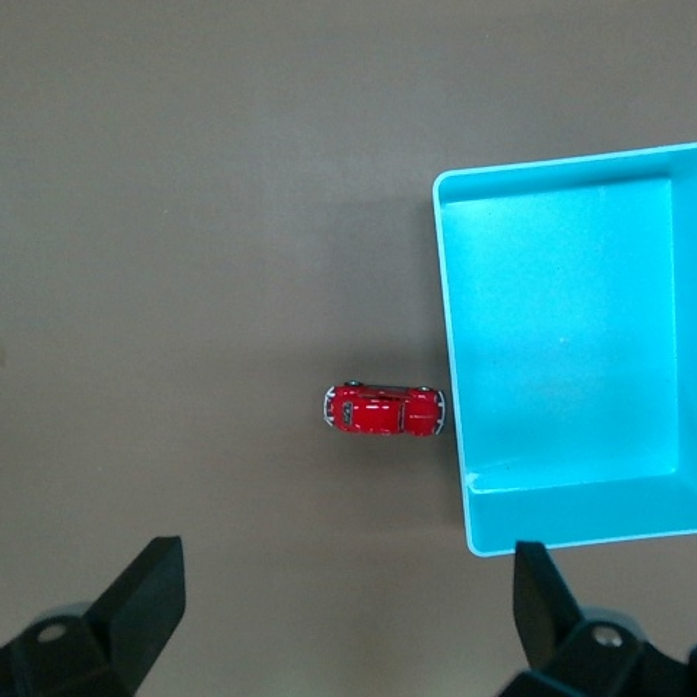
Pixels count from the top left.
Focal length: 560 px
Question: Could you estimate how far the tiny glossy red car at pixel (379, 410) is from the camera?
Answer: 0.521 meters.

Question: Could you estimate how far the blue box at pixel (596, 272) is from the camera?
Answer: 0.534 meters.

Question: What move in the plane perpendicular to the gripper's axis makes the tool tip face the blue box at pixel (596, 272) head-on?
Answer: Right 0.210 meters / up 0.091 meters.

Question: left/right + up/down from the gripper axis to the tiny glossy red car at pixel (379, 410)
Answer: Right 0.003 meters / down 0.037 meters.

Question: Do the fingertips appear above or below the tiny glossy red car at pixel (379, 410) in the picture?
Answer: Below.

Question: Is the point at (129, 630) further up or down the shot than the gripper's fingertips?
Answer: Down.

